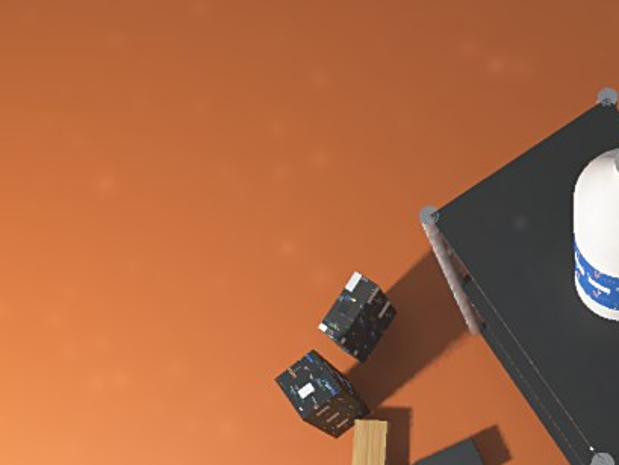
Camera distance of the block seen at (370, 461), in m? No need to be exact. Answer: 1.5 m.
Estimate the camera's range to point (359, 361). Answer in m. No need to be exact. Answer: 1.6 m.
Find the distance between point (427, 265) and the camera. Answer in m. No need to be exact. Answer: 1.6 m.
Can you tell how far point (371, 115) is from the camera, in m? No need to be exact. Answer: 1.7 m.
Let me know the depth of point (330, 67). Answer in m. No need to be exact. Answer: 1.8 m.
